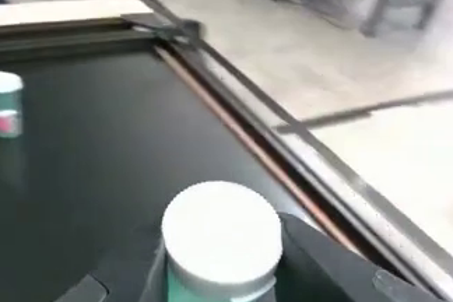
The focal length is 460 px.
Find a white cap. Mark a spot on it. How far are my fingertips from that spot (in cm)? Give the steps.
Where the fingertips would meet: pixel (229, 236), depth ≈ 10.9 cm
White cap: pixel (220, 218), depth ≈ 9.8 cm
Forward = object depth - fingertip depth = 9.8 - 10.9 = -1.1 cm
Right of the fingertips ≈ -0.3 cm
Down from the fingertips ≈ -0.6 cm
Distance = √(forward² + right² + down²) = √((-1.1)² + (-0.3)² + (-0.6)²) = 1.3 cm
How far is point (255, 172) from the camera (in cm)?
47.3
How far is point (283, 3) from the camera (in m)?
3.267
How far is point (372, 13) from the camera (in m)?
3.012
